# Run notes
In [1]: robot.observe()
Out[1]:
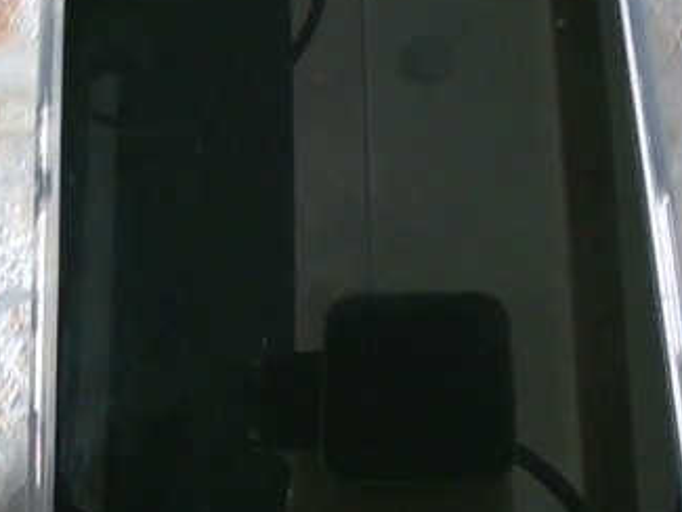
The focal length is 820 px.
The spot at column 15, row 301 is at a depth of 0.11 metres.
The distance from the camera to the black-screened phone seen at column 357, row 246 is 0.10 metres.
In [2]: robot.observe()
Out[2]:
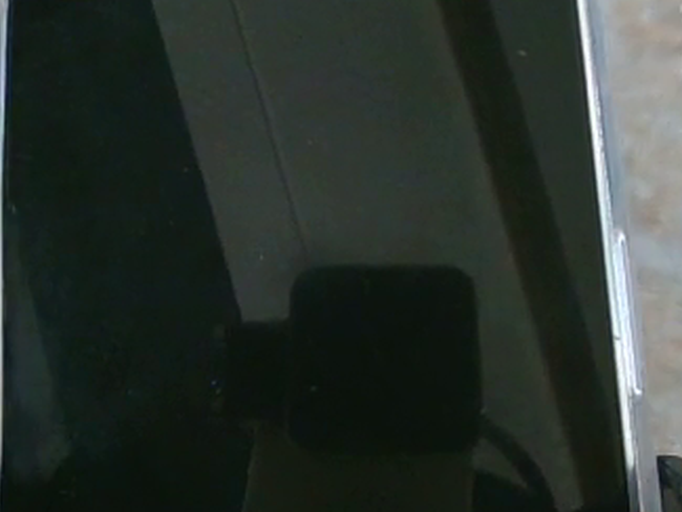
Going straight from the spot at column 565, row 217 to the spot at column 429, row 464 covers 0.03 metres.
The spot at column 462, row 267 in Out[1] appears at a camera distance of 0.10 metres.
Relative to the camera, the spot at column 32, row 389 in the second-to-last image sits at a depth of 0.10 metres.
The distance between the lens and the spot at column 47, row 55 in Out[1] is 0.10 metres.
